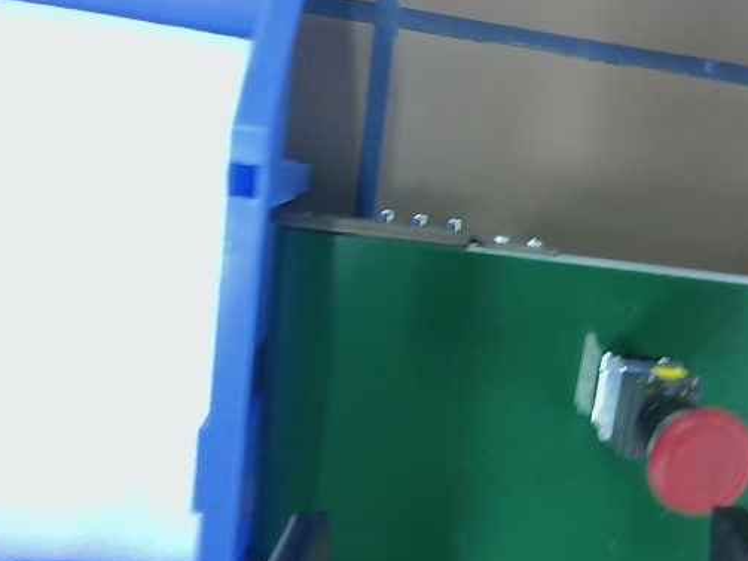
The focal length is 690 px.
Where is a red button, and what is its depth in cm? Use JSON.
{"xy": [701, 465], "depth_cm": 25.4}
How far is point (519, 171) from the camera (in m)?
0.355
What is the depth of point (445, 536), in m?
0.305
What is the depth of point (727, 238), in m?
0.374
